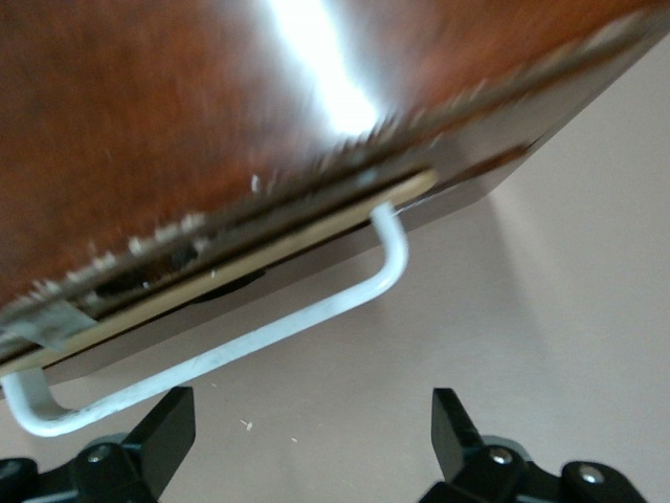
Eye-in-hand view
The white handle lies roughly 4 in from the fingertips.
